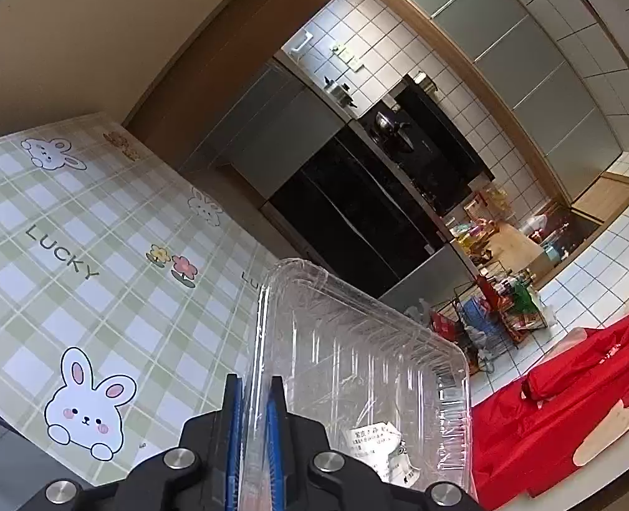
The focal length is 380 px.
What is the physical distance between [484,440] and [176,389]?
1203 millimetres

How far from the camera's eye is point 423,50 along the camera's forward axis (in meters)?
2.41

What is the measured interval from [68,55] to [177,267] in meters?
0.38

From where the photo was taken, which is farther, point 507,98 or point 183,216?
point 507,98

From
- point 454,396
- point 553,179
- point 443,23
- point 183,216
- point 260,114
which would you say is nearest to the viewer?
point 454,396

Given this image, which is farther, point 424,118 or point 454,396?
point 424,118

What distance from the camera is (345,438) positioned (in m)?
0.15

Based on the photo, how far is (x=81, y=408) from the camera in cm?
24.9

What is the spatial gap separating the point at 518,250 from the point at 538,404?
4.364 feet

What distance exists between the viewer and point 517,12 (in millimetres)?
1918

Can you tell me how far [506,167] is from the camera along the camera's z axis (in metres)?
2.57

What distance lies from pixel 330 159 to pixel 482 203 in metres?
1.21

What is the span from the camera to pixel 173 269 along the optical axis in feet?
1.56

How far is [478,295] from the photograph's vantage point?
1944mm

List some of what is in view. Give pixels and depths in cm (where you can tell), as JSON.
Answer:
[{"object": "clear plastic tray", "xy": [355, 396]}, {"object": "small white label", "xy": [379, 443], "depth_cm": 16.0}]

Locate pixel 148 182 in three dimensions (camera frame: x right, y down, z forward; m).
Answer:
(-0.265, -0.122, 0.572)

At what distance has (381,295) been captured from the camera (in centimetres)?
239.2

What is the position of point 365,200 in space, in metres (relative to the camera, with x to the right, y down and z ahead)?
(0.306, -0.322, 2.248)
